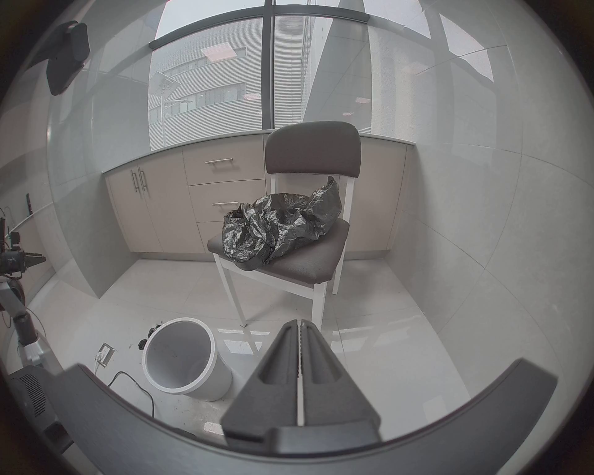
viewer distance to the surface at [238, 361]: 50.3 centimetres
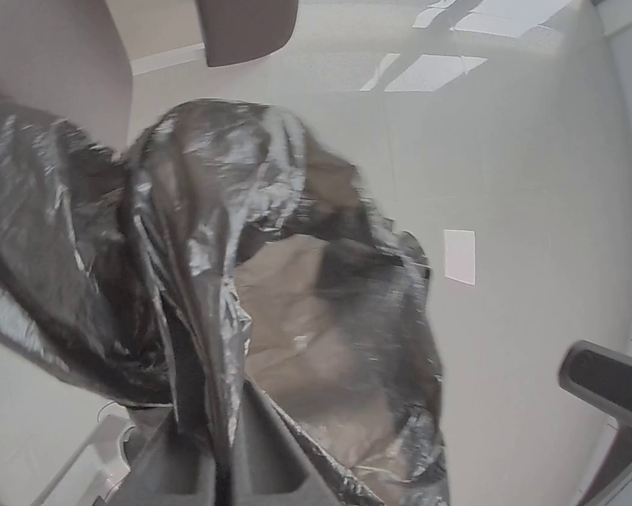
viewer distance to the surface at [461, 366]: 133.4 centimetres
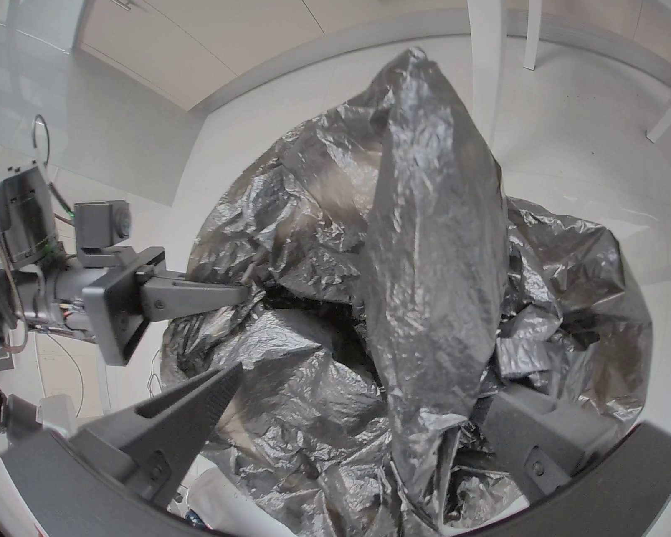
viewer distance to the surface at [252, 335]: 14.3 centimetres
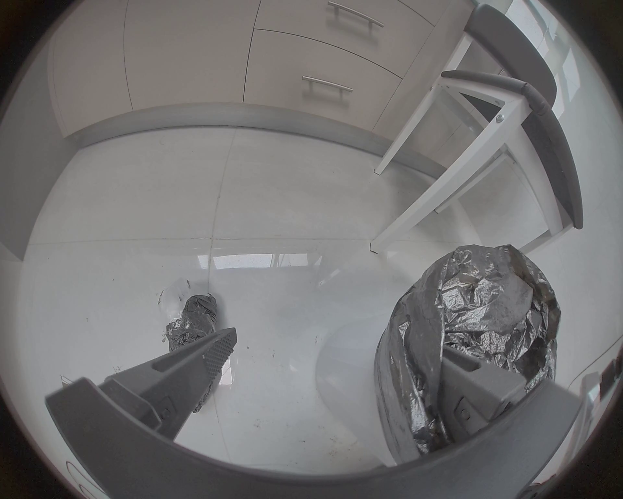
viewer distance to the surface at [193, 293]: 19.9 centimetres
